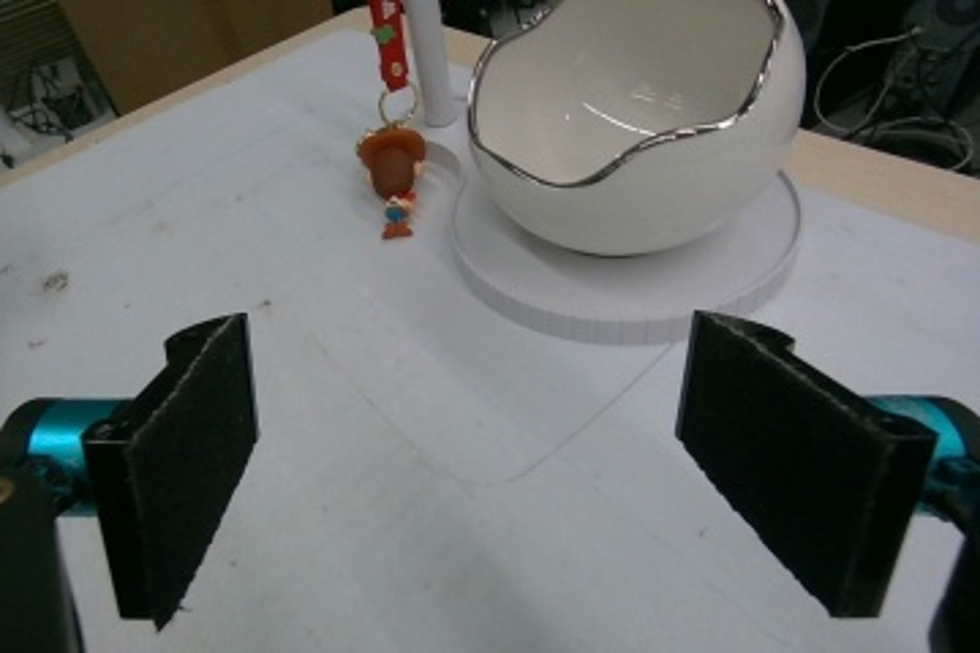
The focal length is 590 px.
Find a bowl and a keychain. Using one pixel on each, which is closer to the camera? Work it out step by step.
Bowl: pixel (635, 99), depth ≈ 29.0 cm
Keychain: pixel (390, 148), depth ≈ 35.1 cm
Compare the depths: 29.0 < 35.1
Closer to the camera: bowl
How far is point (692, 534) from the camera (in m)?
0.194
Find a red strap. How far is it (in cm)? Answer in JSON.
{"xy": [387, 34], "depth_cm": 33.8}
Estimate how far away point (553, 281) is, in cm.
26.9
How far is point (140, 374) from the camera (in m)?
0.299
